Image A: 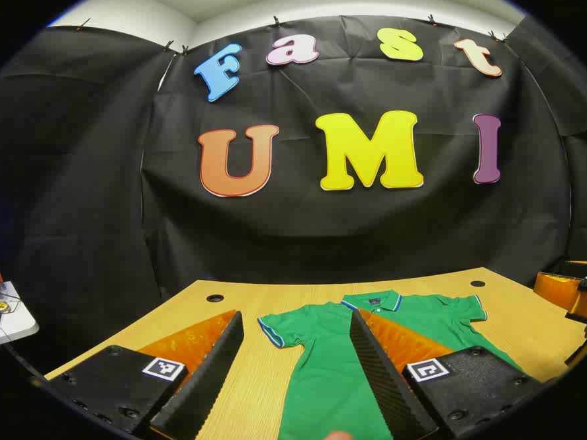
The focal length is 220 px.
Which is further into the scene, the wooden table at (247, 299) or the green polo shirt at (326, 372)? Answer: wooden table
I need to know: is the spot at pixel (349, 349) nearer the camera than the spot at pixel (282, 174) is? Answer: Yep
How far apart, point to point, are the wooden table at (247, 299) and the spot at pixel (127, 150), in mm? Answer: 715
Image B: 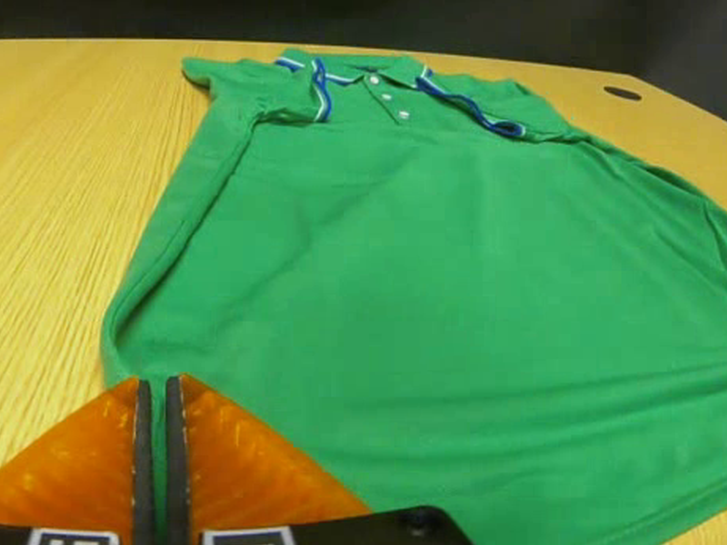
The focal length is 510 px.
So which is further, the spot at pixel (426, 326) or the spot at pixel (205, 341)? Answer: spot at pixel (426, 326)
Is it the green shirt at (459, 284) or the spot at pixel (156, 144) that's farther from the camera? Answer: spot at pixel (156, 144)
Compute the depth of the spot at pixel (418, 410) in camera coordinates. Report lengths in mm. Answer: 168
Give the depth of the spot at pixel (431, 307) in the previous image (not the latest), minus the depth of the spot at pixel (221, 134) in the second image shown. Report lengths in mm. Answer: 93
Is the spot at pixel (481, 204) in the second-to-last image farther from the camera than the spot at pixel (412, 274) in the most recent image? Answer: Yep
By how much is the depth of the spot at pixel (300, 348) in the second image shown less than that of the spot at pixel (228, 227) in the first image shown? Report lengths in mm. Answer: 486
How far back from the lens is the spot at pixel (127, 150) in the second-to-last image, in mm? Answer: 559
